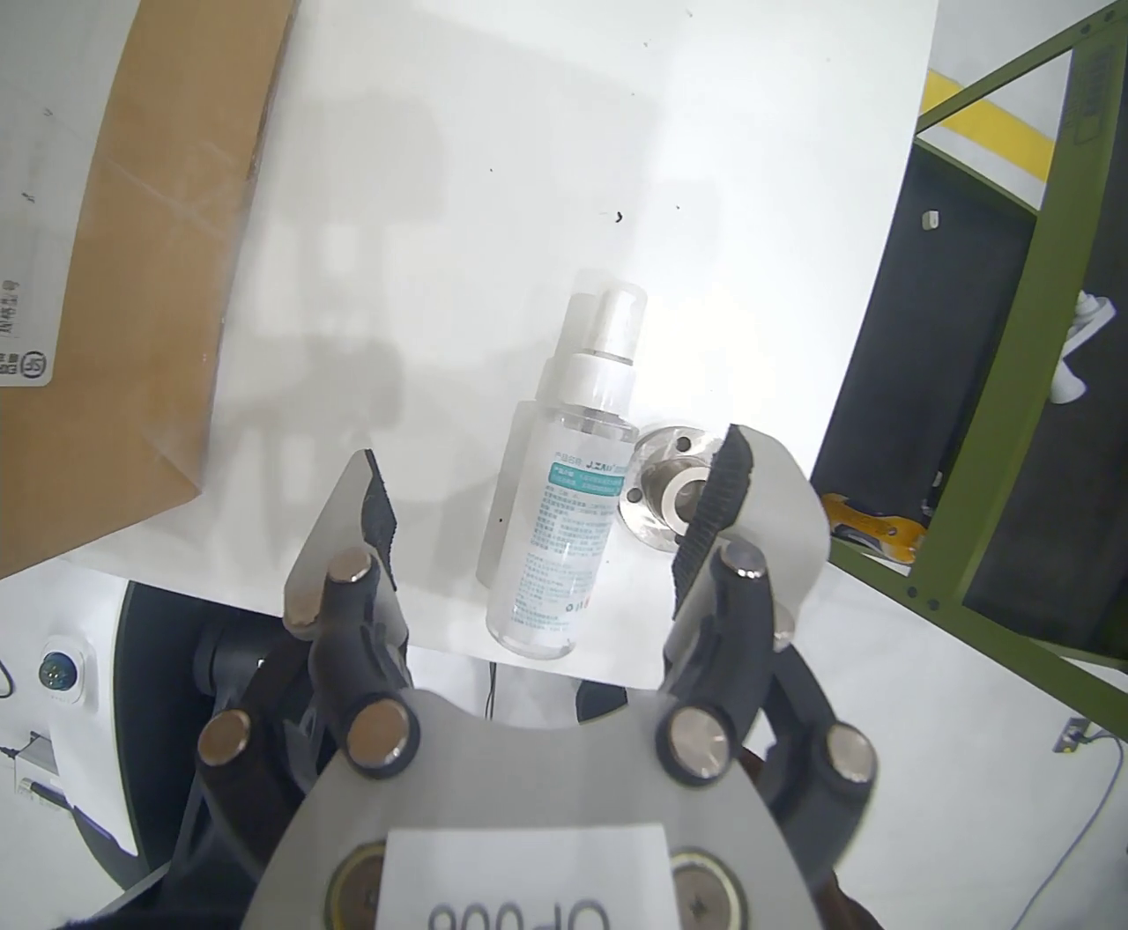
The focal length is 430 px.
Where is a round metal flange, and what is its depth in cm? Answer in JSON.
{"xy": [667, 469], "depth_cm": 17.3}
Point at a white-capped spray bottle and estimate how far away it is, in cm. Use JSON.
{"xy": [582, 444], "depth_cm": 14.8}
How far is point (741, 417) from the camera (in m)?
0.185
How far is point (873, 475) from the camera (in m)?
0.709
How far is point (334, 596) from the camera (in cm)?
7.7
